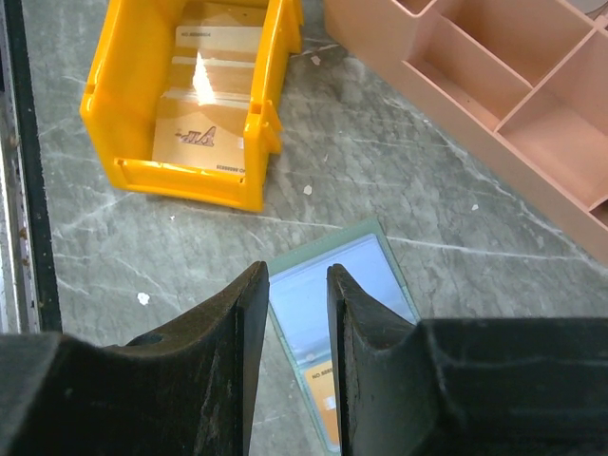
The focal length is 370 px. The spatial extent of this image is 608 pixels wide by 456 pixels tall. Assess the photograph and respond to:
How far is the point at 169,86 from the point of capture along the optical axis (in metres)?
0.305

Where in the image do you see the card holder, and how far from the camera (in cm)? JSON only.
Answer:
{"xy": [370, 275], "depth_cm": 28.4}

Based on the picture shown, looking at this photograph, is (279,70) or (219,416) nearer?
(219,416)

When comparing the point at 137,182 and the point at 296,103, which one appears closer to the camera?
the point at 137,182

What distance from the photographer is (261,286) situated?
0.128 m

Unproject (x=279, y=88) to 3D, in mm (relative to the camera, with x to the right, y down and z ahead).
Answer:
(-25, -108, 295)

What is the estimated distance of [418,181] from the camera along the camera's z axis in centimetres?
29.5

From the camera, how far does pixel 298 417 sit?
28.0 cm

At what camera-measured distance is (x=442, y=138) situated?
0.298 m

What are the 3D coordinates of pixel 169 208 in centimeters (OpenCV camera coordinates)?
(-11.7, -1.4, 30.9)

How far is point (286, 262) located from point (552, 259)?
202 mm

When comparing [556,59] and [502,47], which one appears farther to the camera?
[502,47]

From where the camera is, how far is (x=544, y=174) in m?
0.246

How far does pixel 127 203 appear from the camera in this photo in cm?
31.3

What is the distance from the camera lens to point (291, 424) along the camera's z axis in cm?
28.0

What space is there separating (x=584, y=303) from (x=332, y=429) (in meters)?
0.208

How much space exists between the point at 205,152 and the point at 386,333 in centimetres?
25.5

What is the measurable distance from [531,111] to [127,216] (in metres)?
0.323
